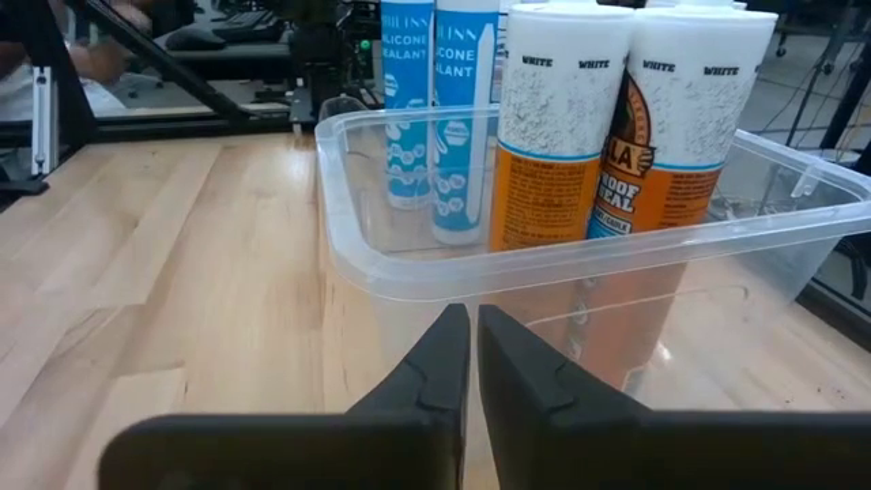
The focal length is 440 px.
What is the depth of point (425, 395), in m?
0.06
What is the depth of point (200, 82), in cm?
65.5
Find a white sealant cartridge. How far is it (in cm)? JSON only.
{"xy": [569, 38], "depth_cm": 15.4}
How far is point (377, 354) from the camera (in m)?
0.31
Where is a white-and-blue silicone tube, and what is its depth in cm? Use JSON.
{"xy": [403, 48], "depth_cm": 39.5}
